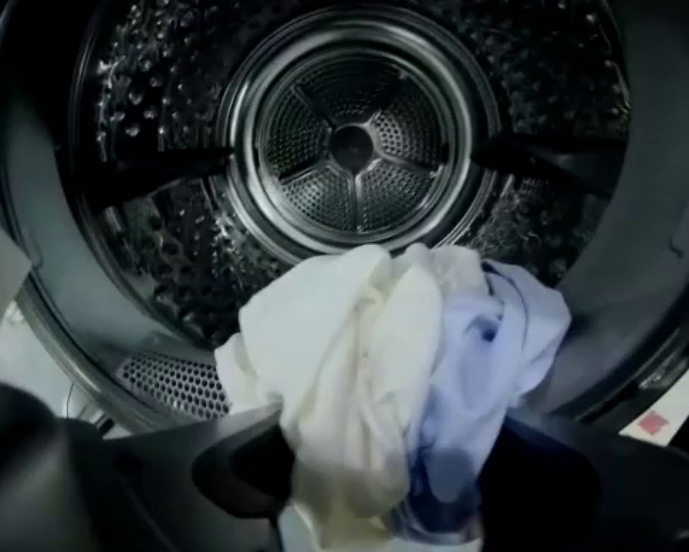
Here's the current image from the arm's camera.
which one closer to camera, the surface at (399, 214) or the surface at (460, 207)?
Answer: the surface at (460, 207)
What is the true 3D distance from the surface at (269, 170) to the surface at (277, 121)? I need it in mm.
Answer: 108 millimeters
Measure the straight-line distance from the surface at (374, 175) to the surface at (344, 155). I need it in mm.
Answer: 78 millimeters
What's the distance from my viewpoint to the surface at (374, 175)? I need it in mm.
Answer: 462 millimeters
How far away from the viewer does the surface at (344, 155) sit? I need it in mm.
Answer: 453 millimeters
